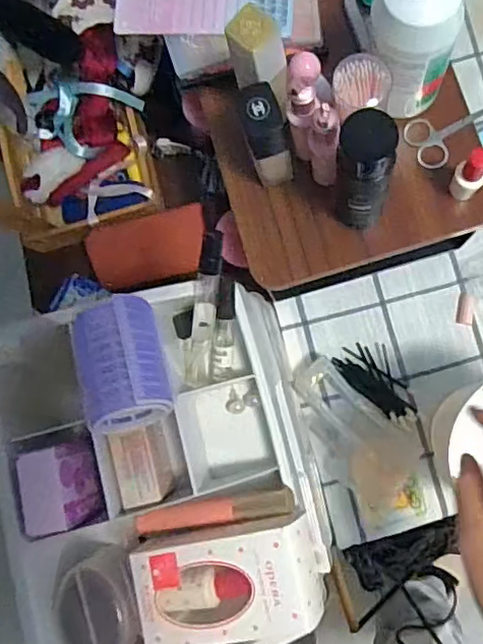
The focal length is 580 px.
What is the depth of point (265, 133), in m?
0.431
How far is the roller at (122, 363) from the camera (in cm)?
34.5
